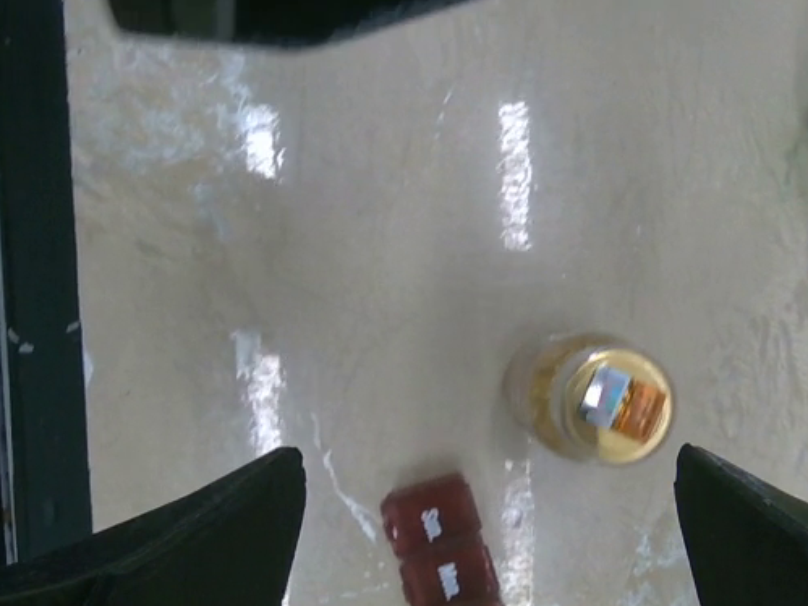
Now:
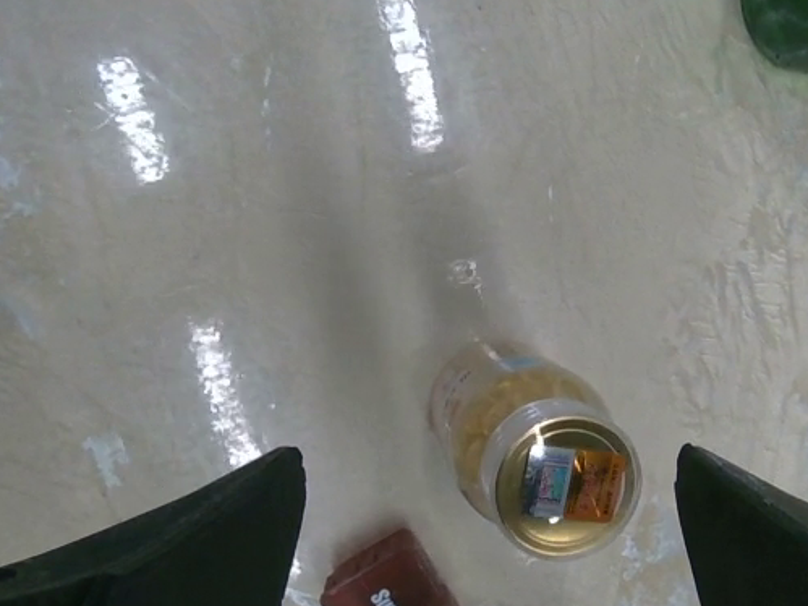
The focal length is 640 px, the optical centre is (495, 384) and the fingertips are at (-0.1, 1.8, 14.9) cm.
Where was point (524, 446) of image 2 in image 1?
[591, 366]
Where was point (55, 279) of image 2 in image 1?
[253, 204]
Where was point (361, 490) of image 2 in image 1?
[432, 429]
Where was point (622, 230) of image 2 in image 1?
[690, 272]
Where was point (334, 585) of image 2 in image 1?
[392, 500]
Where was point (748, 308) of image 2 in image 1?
[784, 362]
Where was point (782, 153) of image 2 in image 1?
out of view
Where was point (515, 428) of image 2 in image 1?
[585, 352]
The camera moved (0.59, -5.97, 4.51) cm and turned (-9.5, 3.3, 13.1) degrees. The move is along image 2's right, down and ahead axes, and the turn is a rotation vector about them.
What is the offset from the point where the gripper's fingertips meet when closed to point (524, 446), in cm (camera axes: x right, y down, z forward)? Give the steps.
Same point in image 1: (591, 366)
Lens distortion: small
Without the rotation = (591, 366) rotated by (9.5, -3.3, -13.1) degrees = (537, 242)
Disparity in y = 242 - 446 = -204 px
Pixels from centre = 242 - 384 = -142 px
Depth = (focal length * move down - pixels from centre * move ahead) / disparity = (640 * (-5.97) - (-142) * 4.51) / (-204) = (-3820.8 - (-640.42)) / (-204) = -3180.38 / (-204) = 15.6 cm
Right of the camera = (x - centre x) * depth / focal length = (524 - 495) * 15.6 / 640 = 0.7 cm
Down from the camera = (y - centre y) * depth / focal length = (446 - 384) * 15.6 / 640 = 1.5 cm
From the fingertips = (right, down, depth) - fingertips = (0.7, 1.5, 15.6) - (-0.1, 1.8, 14.9) = (0.8, -0.3, 0.7) cm
If I closed now, would that point be between the fingertips? maybe
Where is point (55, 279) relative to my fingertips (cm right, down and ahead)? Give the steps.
Same point in image 1: (253, 204)
Lens distortion: small
Without the rotation = (253, 204) rotated by (9.5, -3.3, -13.1) degrees = (144, 148)
Disparity in y = 148 - 279 = -131 px
Pixels from centre = 148 - 384 = -236 px
Depth = (focal length * move down - pixels from centre * move ahead) / disparity = (640 * (-5.97) - (-236) * 4.51) / (-131) = (-3820.8 - (-1064.36)) / (-131) = -2756.44 / (-131) = 21.0 cm
Right of the camera: about -14.6 cm
Down from the camera: about -3.5 cm
From the fingertips = (right, down, depth) - fingertips = (-14.6, -3.5, 21.0) - (-0.1, 1.8, 14.9) = (-14.5, -5.3, 6.1) cm
If I closed now, would that point be between the fingertips? no
